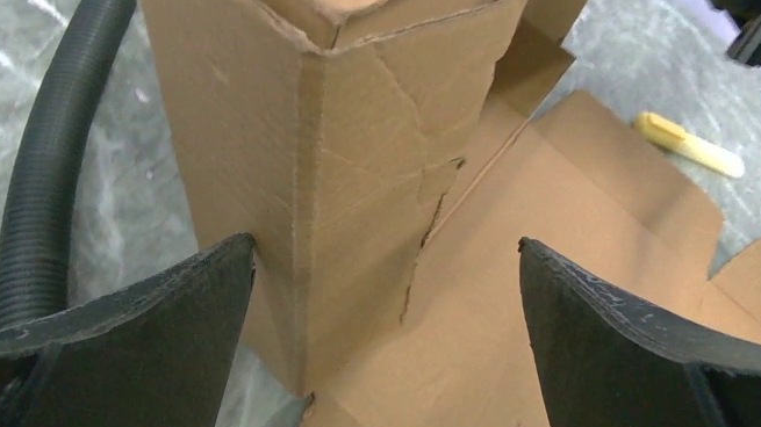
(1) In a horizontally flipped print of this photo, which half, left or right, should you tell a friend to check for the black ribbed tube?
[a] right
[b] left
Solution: [a] right
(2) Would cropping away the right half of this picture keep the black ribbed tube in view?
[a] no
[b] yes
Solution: [b] yes
